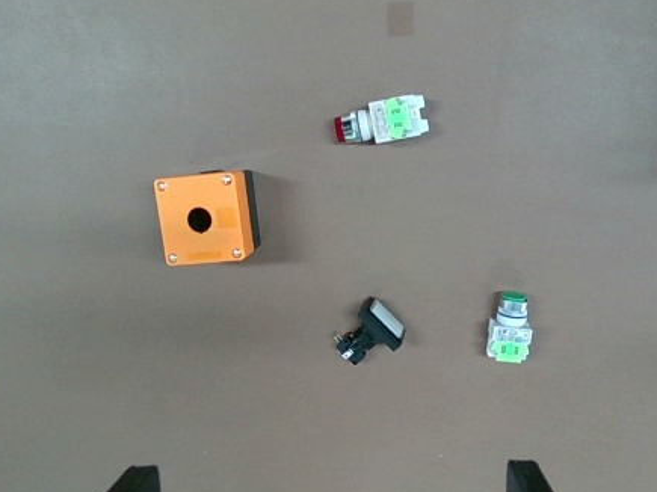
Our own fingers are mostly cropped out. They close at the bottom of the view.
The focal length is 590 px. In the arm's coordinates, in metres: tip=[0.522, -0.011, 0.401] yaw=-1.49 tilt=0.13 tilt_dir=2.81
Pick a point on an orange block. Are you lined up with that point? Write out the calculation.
Orange block: at (207, 209)
Spot straight below the gripper: (385, 229)
Error right in the picture ≈ -0.150 m
Error up in the picture ≈ 0.030 m
Picture right, in the arm's axes = (cos(yaw), sin(yaw)) = (cos(-1.49), sin(-1.49)) = (0.081, -0.997)
Picture up, in the arm's axes = (-sin(yaw), cos(yaw)) = (0.997, 0.081)
Move = error right * picture right + error up * picture up = -0.150 * (0.081, -0.997) + 0.030 * (0.997, 0.081) = (0.018, 0.152) m
Goal = tip + move = (0.522, -0.011) + (0.018, 0.152) = (0.540, 0.141) m
Length of the move = sqrt(0.018^2 + 0.152^2) = 0.153 m
Lined up (within 0.02 m)? 0.153 >= 0.02, so no
